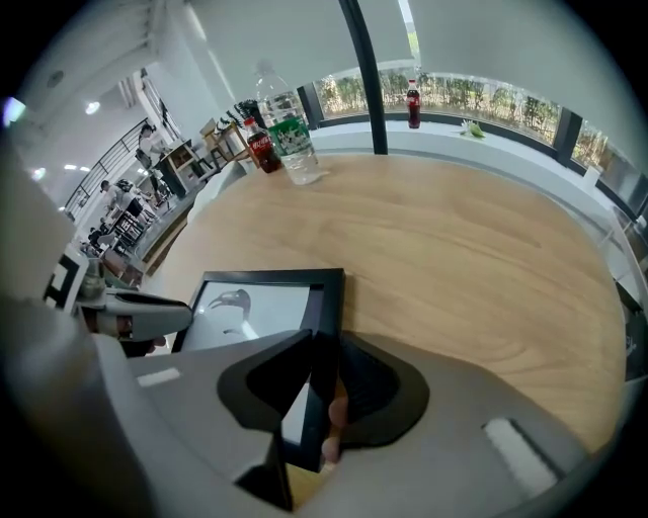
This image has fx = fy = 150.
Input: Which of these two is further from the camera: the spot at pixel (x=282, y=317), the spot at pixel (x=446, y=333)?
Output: The spot at pixel (x=282, y=317)
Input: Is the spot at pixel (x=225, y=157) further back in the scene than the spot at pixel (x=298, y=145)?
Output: Yes
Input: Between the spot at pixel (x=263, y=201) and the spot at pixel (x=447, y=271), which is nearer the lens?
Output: The spot at pixel (x=447, y=271)
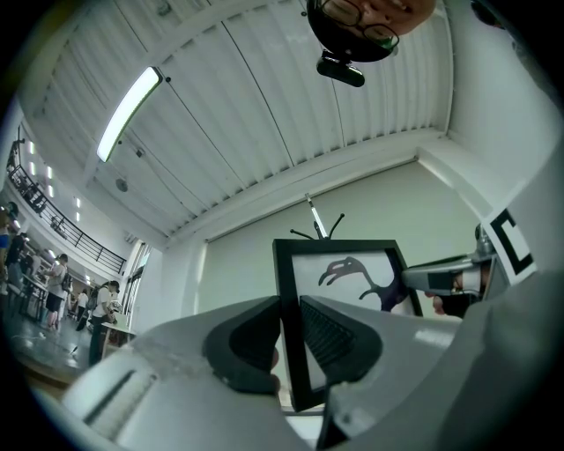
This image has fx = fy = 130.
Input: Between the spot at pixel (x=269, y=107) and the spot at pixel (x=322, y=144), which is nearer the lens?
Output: The spot at pixel (x=269, y=107)
